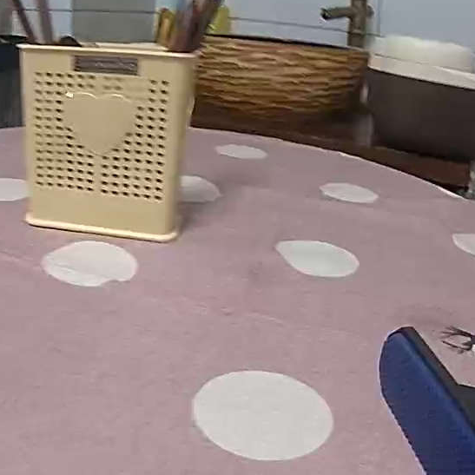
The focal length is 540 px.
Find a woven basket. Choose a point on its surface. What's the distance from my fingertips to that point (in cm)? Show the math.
Where the fingertips would meet: pixel (170, 330), depth ~ 12.9 cm
Woven basket: pixel (244, 74), depth ~ 92.0 cm
Ahead = object depth - fingertip depth = 92.0 - 12.9 = 79.1 cm
Right of the fingertips ~ 13.6 cm
Down from the fingertips ~ -22.7 cm
Straight-line distance = sqrt(ahead**2 + right**2 + down**2) = sqrt(79.1**2 + 13.6**2 + (-22.7)**2) = 83.4 cm
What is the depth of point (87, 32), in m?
1.122
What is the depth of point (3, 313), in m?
0.320
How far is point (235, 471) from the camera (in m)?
0.209
